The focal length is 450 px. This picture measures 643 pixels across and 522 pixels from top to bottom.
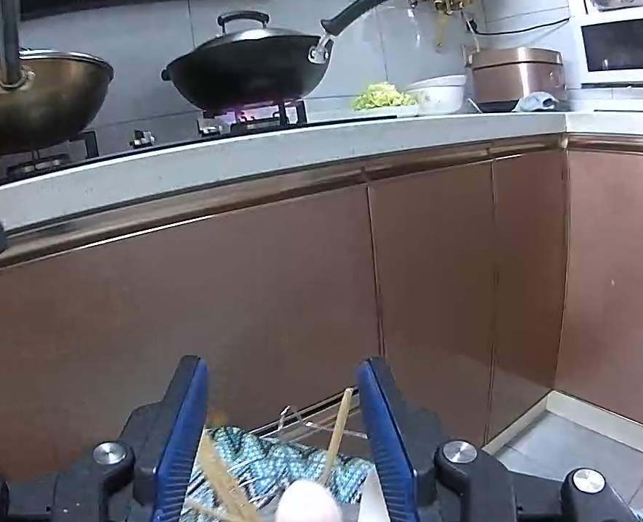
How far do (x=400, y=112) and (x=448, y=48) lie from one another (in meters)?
0.638

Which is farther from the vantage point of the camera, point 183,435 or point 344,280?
point 344,280

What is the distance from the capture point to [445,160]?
2.234 feet

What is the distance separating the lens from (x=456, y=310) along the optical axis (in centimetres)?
76.1

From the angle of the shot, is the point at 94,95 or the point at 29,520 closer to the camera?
the point at 29,520

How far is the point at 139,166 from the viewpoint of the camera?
0.429 m

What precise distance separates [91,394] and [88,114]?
0.433m

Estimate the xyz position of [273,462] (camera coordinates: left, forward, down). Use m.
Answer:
(0.049, 0.454, 0.223)

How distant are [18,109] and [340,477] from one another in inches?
24.61

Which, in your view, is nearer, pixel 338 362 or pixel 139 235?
pixel 139 235

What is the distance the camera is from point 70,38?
80.4 cm

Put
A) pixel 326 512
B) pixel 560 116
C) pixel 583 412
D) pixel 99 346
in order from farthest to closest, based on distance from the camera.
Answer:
pixel 583 412 → pixel 560 116 → pixel 99 346 → pixel 326 512

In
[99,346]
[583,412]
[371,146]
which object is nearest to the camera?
[99,346]

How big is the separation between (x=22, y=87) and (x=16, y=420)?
0.424 metres

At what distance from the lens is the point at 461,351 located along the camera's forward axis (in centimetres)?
79.4

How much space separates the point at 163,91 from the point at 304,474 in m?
0.888

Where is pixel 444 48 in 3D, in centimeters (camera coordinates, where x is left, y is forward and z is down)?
(-44.7, 141.0, -74.3)

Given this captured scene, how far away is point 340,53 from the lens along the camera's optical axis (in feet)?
3.922

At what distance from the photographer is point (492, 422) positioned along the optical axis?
0.928 meters

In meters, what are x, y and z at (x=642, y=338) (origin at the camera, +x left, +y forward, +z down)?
(-0.748, 0.827, 0.178)

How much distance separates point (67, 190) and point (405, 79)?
120.1 centimetres

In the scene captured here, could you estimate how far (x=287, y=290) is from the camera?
0.561 m

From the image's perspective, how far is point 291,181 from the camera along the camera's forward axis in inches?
21.07
